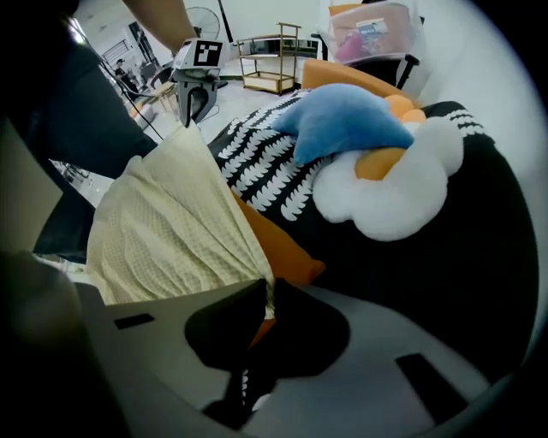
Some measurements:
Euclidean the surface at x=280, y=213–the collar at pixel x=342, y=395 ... No collar visible.
orange cushion (x, y) ... x=287, y=256
